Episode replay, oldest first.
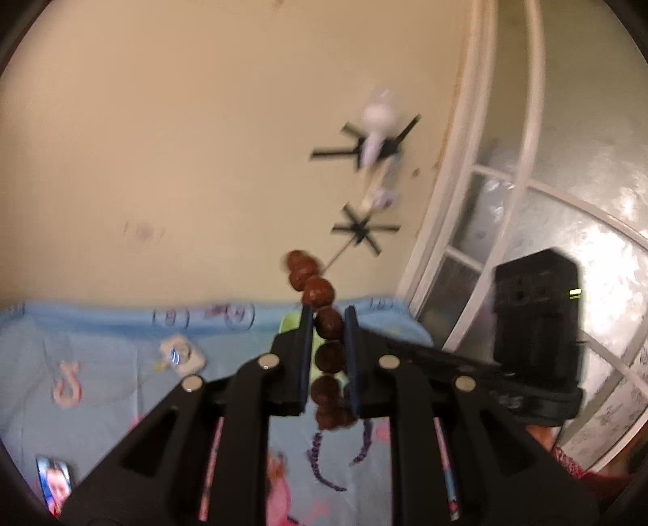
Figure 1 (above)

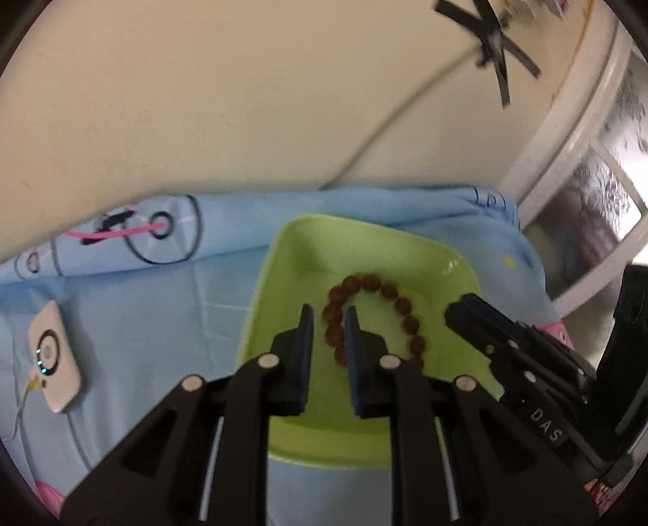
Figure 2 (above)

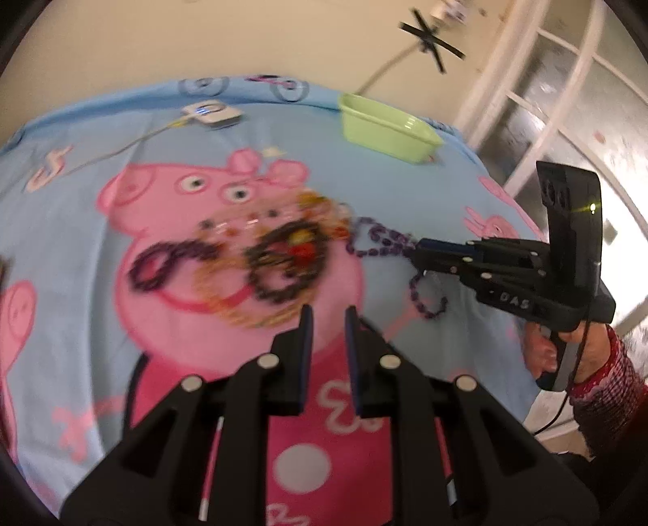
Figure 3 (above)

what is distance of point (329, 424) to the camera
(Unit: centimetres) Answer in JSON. {"result_cm": 10.9}
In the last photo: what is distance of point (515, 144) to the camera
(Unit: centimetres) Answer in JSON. {"result_cm": 51.6}
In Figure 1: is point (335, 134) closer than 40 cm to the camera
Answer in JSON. {"result": false}
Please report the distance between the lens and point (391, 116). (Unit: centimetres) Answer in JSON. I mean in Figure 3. {"result_cm": 41.9}
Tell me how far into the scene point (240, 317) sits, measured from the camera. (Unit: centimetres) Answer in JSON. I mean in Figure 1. {"result_cm": 51.2}
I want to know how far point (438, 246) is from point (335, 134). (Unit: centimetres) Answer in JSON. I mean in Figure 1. {"result_cm": 49.3}
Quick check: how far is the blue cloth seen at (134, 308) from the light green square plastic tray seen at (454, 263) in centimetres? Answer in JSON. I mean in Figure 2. {"result_cm": 27.7}
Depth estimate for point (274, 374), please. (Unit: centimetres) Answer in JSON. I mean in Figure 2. {"result_cm": 7.4}
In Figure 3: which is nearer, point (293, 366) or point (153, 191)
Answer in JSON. {"result": "point (293, 366)"}
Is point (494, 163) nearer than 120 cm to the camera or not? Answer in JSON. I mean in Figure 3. {"result": true}
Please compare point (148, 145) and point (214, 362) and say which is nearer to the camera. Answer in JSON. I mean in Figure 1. {"result": "point (148, 145)"}
